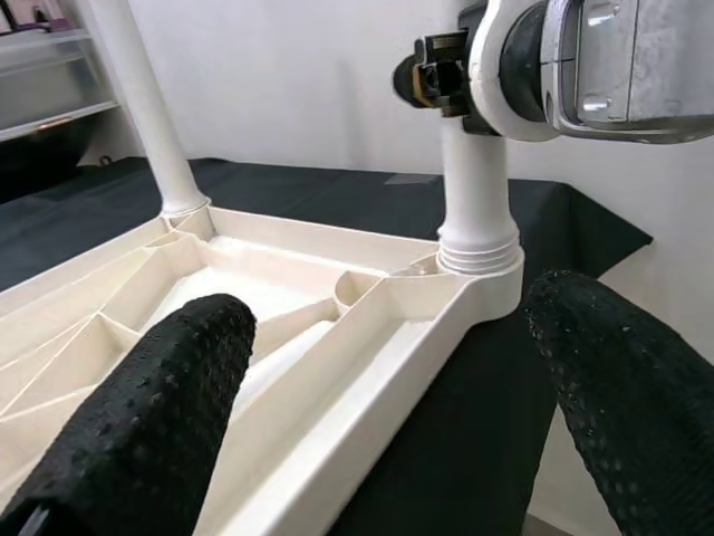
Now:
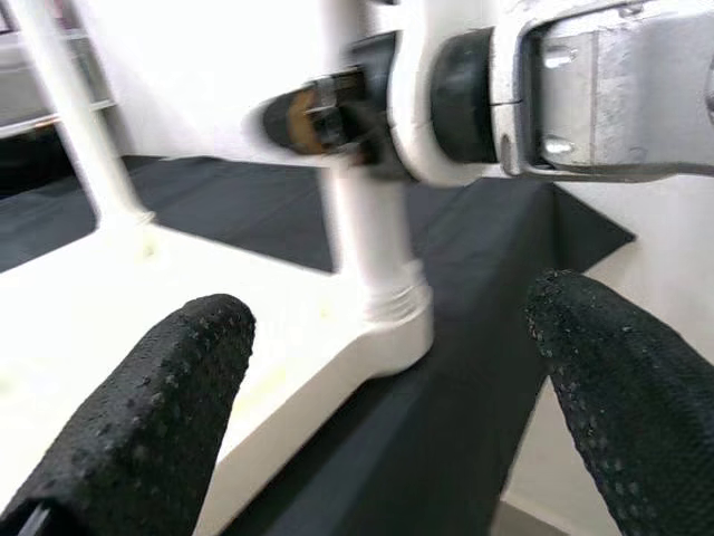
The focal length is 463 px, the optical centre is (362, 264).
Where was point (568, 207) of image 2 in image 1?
[584, 208]
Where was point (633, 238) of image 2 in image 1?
[650, 240]
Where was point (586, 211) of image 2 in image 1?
[602, 213]
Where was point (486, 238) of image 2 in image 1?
hidden
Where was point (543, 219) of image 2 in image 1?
[562, 220]
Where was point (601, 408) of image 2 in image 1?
on the gripper
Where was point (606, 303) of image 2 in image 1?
on the gripper
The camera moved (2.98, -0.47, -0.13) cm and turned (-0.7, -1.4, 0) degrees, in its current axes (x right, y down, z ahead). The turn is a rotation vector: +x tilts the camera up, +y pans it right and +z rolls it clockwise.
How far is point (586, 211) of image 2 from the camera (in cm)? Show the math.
In image 1: (602, 213)
Lens distortion: small
With the camera's turn undone = (602, 213) rotated by (0.7, 1.4, 0) degrees = (617, 207)
Disparity in x = 617 − 586 = 31 px
Pixels from centre = 617 − 362 = 255 px
Depth = (focal length × move right − pixels from centre × move ahead) ÷ disparity = (463 × 2.98 − 255 × (-0.13)) ÷ 31 = (1379.74 − (-33.15)) ÷ 31 = 1412.89 ÷ 31 = 45.6 cm
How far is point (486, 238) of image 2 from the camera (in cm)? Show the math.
In image 1: hidden, so can't triangulate
Estimated depth ≈ 39.5 cm
